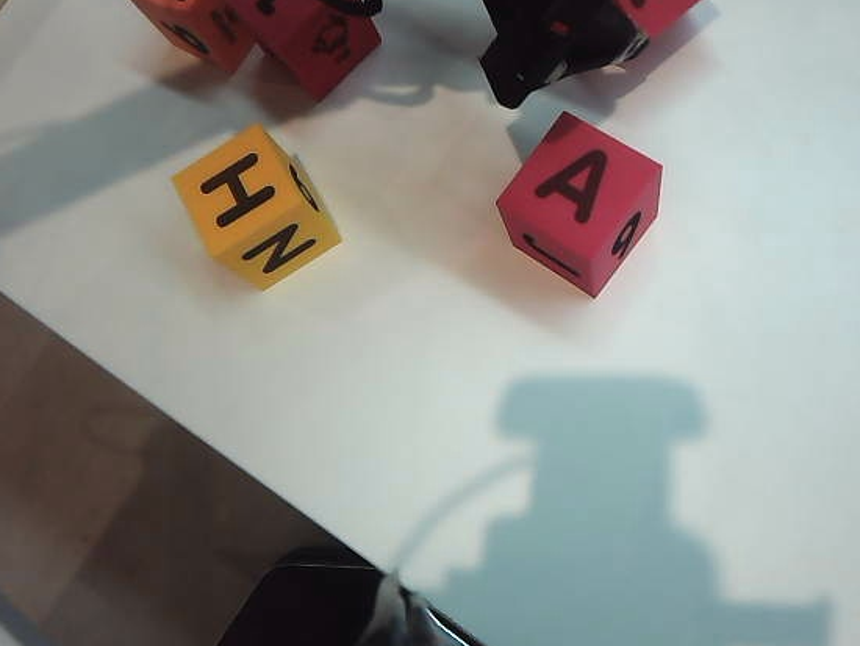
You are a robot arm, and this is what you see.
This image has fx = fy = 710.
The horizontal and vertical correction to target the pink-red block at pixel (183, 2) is 14.5cm to the left and 3.9cm up.
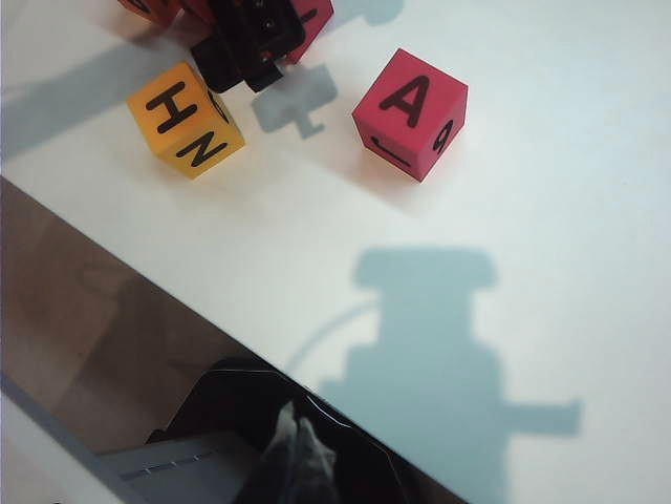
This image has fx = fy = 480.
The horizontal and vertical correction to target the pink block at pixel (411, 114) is 4.6cm to the right and 0.2cm up.
